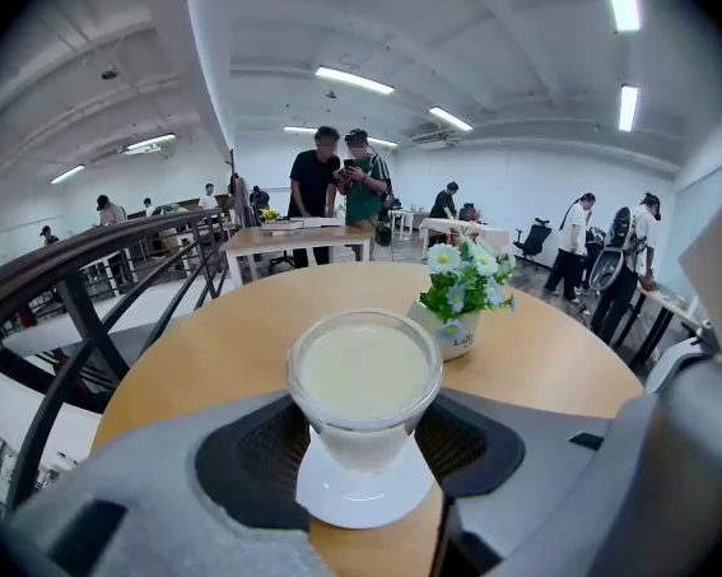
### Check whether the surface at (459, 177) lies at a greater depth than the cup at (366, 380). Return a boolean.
true

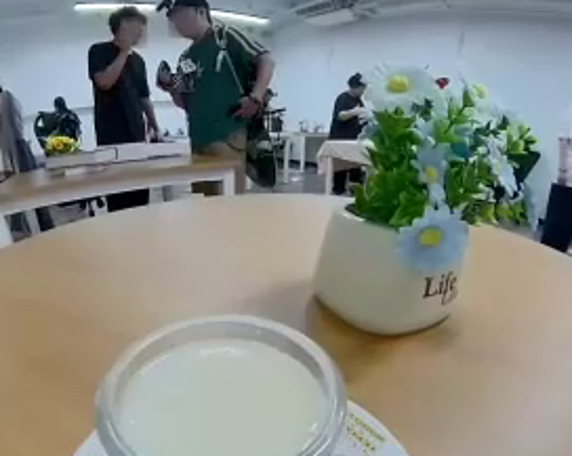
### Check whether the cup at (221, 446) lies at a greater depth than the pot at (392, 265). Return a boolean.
false

